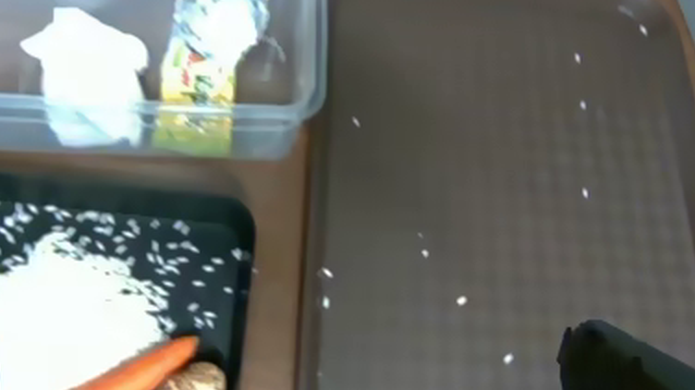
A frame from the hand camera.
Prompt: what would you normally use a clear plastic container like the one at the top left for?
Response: it's normally used for storing or holding things like food.

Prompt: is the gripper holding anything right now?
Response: it doesn't look like it's holding anything, from the part of it that's in view.

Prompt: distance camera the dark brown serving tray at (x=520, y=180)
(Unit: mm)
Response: Approximately 463 millimeters.

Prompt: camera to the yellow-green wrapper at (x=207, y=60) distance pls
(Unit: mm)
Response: Approximately 412 millimeters.

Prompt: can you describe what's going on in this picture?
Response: a black tray on the left holds a pile of small white grains with something long and orange beside it, and a clear plastic container above it has a crumpled white item and a shiny yellow wrapper inside. on the right is a dark brown surface with a few white grains scattered over it. a black gripper tip pokes in at the bottom right.

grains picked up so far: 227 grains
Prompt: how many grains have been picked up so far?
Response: 227 grains have been picked up so far.

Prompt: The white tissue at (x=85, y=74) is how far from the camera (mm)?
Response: Approximately 414 millimeters.

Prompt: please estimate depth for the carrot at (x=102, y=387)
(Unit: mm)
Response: Approximately 353 millimeters.

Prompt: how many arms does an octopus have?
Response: an octopus has eight arms.

